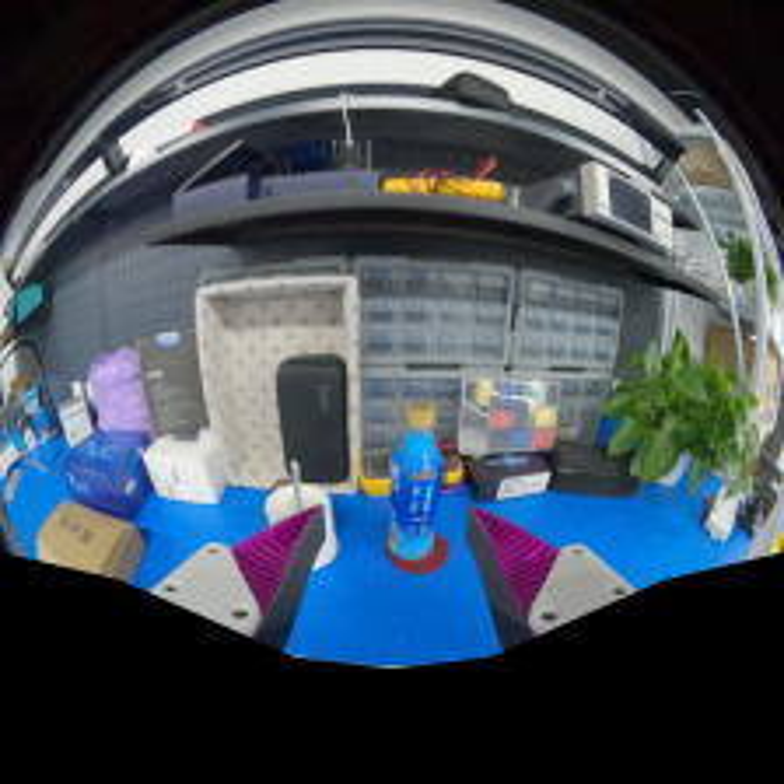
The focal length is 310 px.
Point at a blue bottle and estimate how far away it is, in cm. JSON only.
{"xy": [418, 463], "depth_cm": 31.2}
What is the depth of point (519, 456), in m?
0.518
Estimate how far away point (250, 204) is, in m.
0.299
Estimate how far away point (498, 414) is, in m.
0.515
